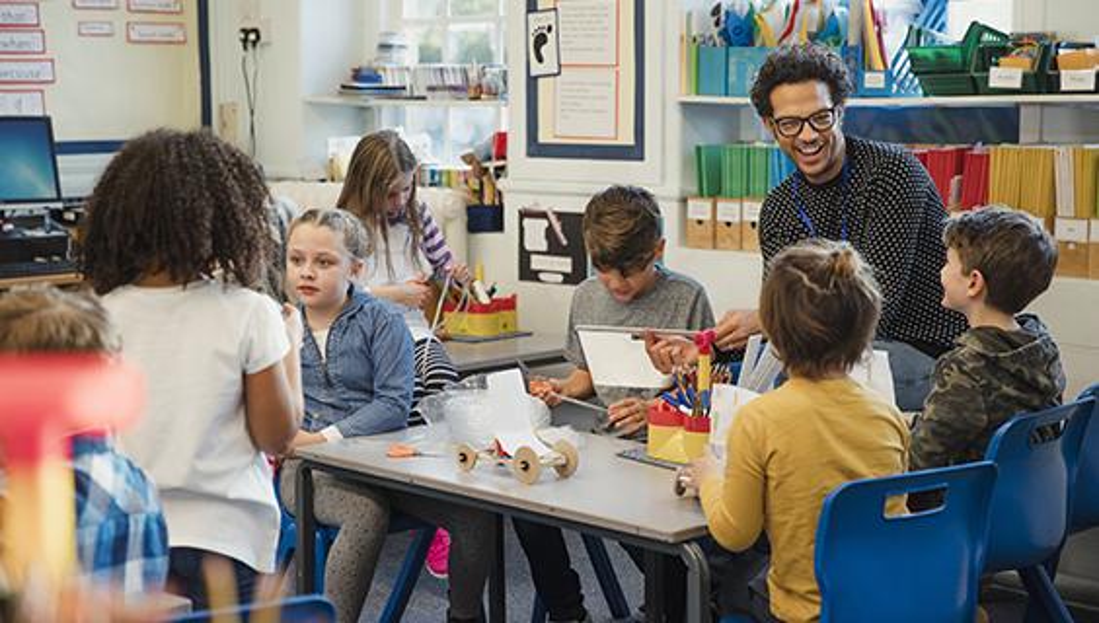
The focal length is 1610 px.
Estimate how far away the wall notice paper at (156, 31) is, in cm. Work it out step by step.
Edges: (126, 32), (187, 33)
Real size: about 24.9 cm
Apparent size = sqrt((187 - 126)^2 + (33 - 32)^2) = 61 px
Distance from the camera = focal length * real size / apparent size = 1610 * 24.9 / 61 = 657.2 cm
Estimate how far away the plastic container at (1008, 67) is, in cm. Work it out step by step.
Edges: (975, 66), (1053, 64)
Real size: about 20.7 cm
Apparent size = sqrt((1053 - 975)^2 + (66 - 64)^2) = 78 px
Distance from the camera = focal length * real size / apparent size = 1610 * 20.7 / 78 = 427.3 cm
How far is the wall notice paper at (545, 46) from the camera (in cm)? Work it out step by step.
Edges: (542, 9), (545, 76)
Real size: about 22.5 cm
Apparent size = sqrt((545 - 542)^2 + (76 - 9)^2) = 67 px
Distance from the camera = focal length * real size / apparent size = 1610 * 22.5 / 67 = 540.7 cm
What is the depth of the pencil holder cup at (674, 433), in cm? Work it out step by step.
Edges: (666, 403), (666, 462)
Real size: about 11.5 cm
Apparent size = 462 - 403 = 59 px
Distance from the camera = focal length * real size / apparent size = 1610 * 11.5 / 59 = 313.8 cm
